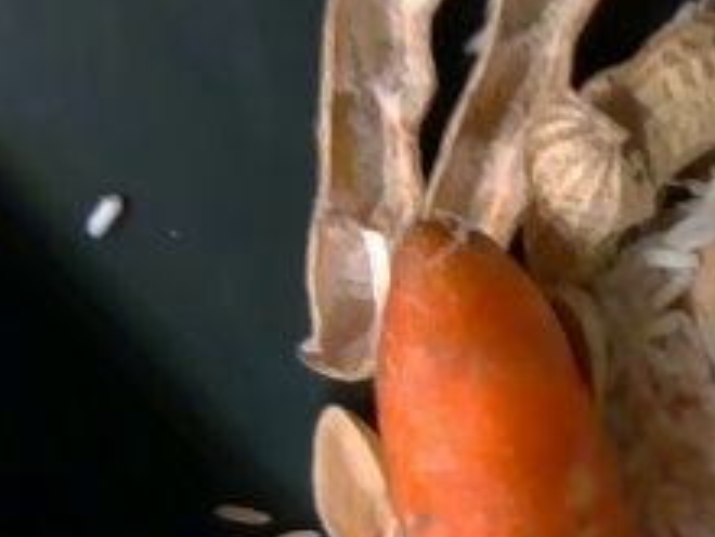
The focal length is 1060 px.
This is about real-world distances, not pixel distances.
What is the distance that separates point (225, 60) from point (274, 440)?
45mm

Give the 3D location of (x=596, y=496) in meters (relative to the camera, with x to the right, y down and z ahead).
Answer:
(0.022, 0.021, 0.096)

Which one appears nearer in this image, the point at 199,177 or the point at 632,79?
the point at 632,79

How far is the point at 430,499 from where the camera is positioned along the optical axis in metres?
0.098

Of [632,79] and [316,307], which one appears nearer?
[632,79]

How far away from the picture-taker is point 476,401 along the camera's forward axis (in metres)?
0.094

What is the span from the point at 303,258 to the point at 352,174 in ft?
0.041

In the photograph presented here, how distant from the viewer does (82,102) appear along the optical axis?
0.129 metres

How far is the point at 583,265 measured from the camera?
0.106 metres

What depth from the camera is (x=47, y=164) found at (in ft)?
0.435

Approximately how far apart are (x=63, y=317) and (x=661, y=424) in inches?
2.86

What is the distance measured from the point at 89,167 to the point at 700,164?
0.069 metres

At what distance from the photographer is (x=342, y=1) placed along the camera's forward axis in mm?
116

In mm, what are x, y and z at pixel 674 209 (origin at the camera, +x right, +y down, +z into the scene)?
(32, -6, 105)

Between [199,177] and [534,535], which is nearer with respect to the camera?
[534,535]

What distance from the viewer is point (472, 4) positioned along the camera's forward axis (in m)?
0.113

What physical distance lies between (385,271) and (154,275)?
0.028 metres

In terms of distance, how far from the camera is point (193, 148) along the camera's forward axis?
127 millimetres

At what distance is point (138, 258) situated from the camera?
13.3 cm

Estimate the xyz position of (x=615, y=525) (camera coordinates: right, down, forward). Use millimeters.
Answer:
(24, 25, 97)

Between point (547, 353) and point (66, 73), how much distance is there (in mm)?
65
